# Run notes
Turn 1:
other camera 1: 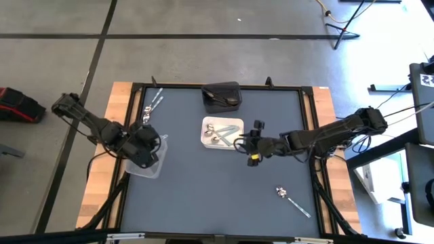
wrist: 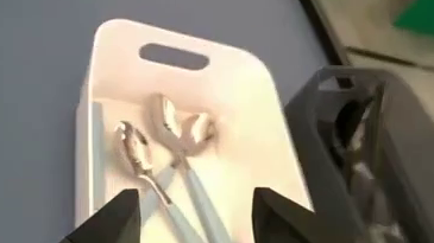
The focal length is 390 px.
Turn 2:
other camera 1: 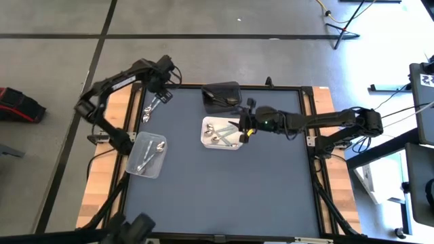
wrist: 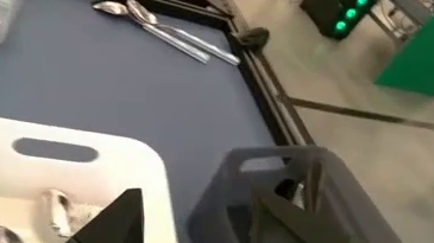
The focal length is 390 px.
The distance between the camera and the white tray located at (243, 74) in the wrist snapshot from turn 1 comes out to 315 millimetres.
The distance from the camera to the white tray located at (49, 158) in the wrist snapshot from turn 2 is 258 millimetres.
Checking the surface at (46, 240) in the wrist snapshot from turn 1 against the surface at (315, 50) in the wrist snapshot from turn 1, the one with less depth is the surface at (46, 240) in the wrist snapshot from turn 1.
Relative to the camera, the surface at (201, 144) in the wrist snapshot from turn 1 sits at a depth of 327 millimetres.
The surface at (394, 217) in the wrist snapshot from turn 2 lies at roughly 2003 millimetres from the camera.
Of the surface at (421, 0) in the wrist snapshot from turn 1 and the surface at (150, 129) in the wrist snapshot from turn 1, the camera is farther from the surface at (421, 0) in the wrist snapshot from turn 1.
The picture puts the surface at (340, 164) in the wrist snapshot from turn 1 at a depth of 404 millimetres.
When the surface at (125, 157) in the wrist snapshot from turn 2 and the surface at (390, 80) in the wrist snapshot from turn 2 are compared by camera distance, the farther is the surface at (390, 80) in the wrist snapshot from turn 2.
